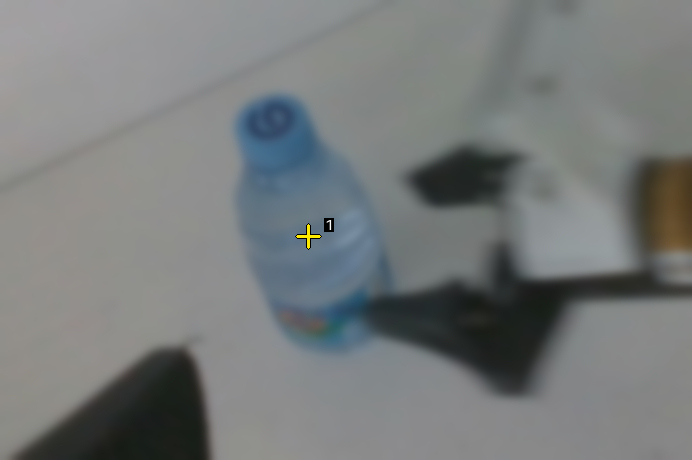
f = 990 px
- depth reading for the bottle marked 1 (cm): 43.4
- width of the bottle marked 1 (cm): 6.0
